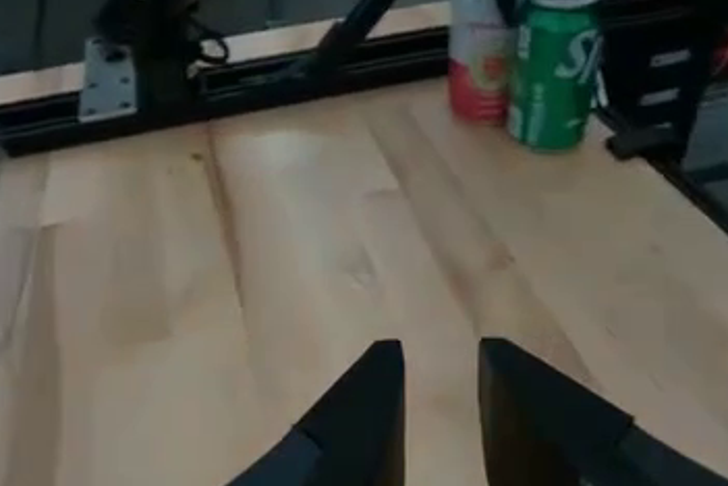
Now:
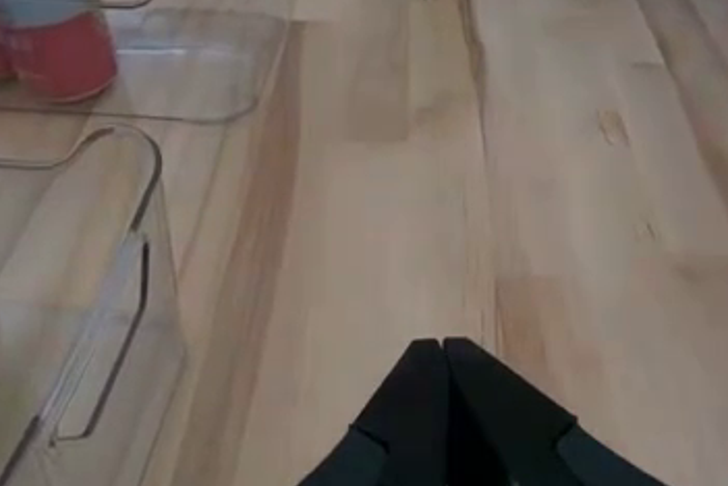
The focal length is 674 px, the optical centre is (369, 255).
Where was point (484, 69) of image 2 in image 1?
[236, 235]
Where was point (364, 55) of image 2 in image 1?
[117, 248]
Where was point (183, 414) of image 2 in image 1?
out of view
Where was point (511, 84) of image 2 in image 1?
[263, 244]
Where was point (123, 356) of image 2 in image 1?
out of view
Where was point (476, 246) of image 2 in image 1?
[248, 430]
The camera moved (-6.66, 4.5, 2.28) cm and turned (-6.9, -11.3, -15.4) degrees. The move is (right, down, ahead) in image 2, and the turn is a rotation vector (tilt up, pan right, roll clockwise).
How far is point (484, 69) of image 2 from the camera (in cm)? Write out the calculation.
In image 1: (236, 235)
Lens distortion: small
With the camera's turn undone = (236, 235) rotated by (6.9, 11.3, 15.4) degrees = (389, 138)
Disparity in x = 389 − 484 = -95 px
Pixels from centre = 389 − 369 = 20 px
Depth = (focal length × move right − pixels from centre × move ahead) ÷ disparity = (674 × (-6.66) − 20 × 2.28) ÷ (-95) = (-4488.84 − 45.6) ÷ (-95) = -4534.44 ÷ (-95) = 47.7 cm
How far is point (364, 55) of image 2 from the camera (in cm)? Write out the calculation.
In image 1: (117, 248)
Lens distortion: small
With the camera's turn undone = (117, 248) rotated by (6.9, 11.3, 15.4) degrees = (277, 122)
Disparity in x = 277 − 364 = -87 px
Pixels from centre = 277 − 369 = -92 px
Depth = (focal length × move right − pixels from centre × move ahead) ÷ disparity = (674 × (-6.66) − (-92) × 2.28) ÷ (-87) = (-4488.84 − (-209.76)) ÷ (-87) = -4279.08 ÷ (-87) = 49.2 cm
